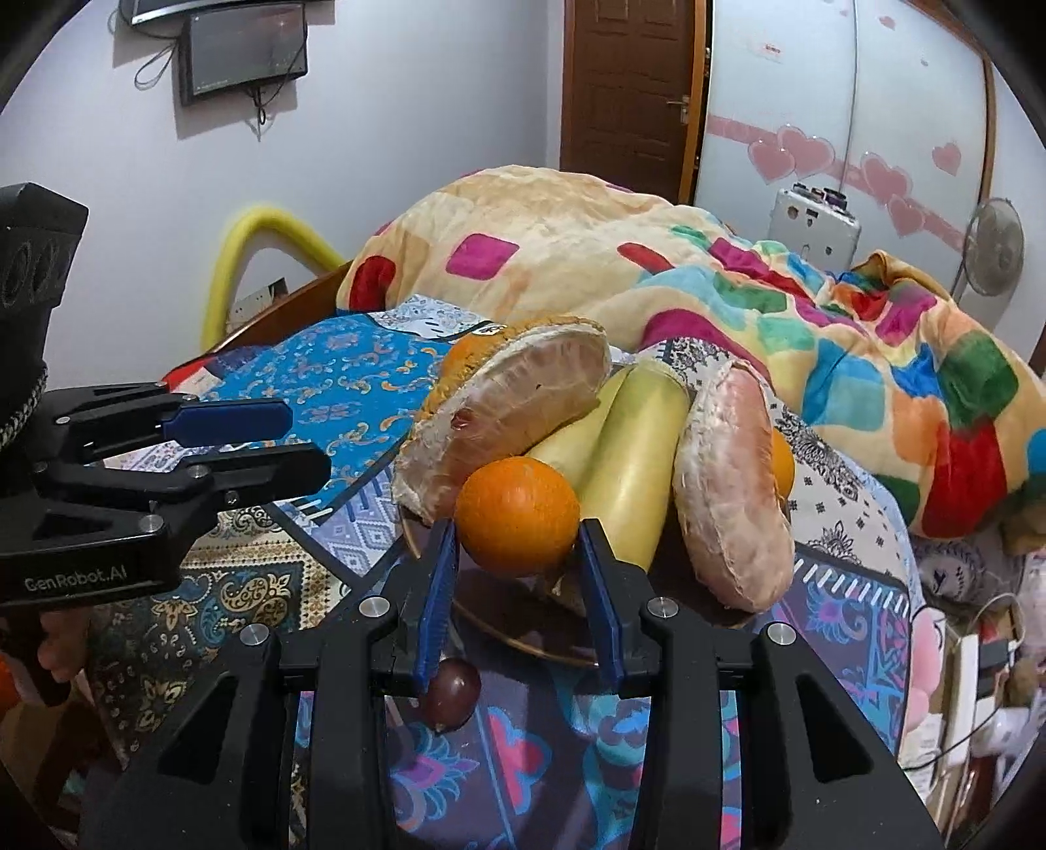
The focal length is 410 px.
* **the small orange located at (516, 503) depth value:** 4.1 inches
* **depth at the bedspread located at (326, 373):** 11.2 inches
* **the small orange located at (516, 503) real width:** 1.4 inches
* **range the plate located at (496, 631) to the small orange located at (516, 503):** 2.1 inches
